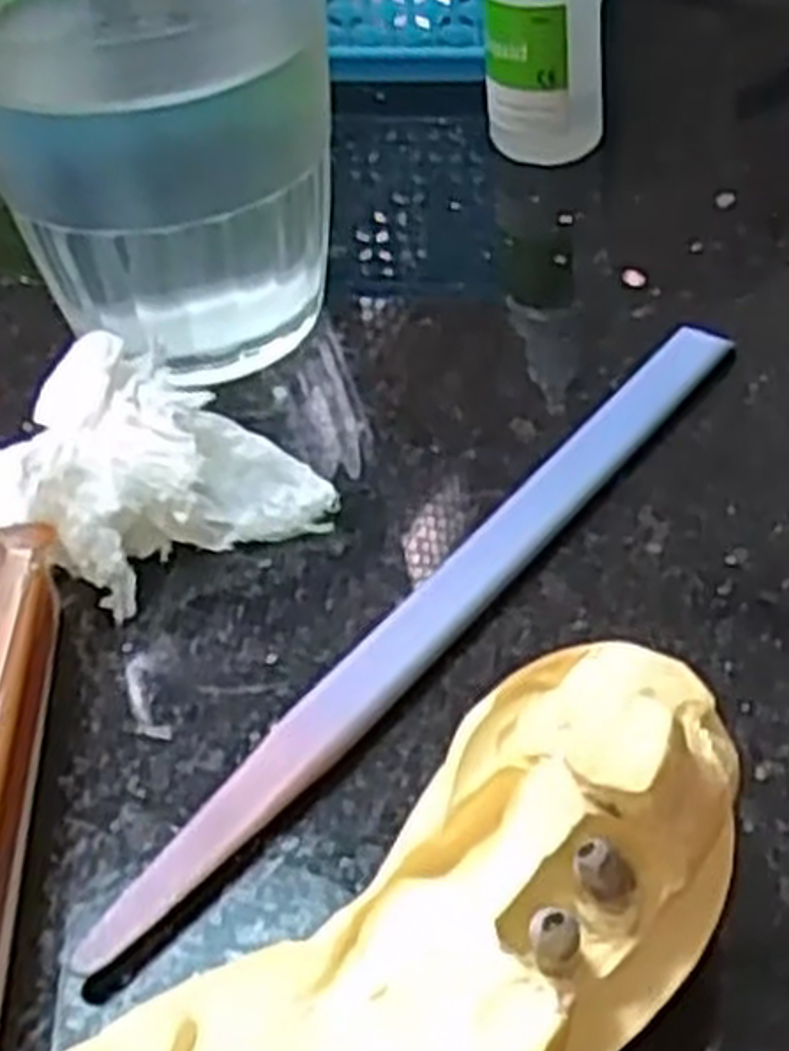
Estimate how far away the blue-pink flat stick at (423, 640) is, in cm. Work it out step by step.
Edge pixels: (73, 978), (716, 336)
Real size ≈ 12.9 cm
Size in pixels = √((716 − 73)² + (978 − 336)²) = 909 px
Focal length ≈ 1330 px
Distance = focal length × real size ÷ size in pixels = 1330 × 12.9 ÷ 909 = 18.9 cm
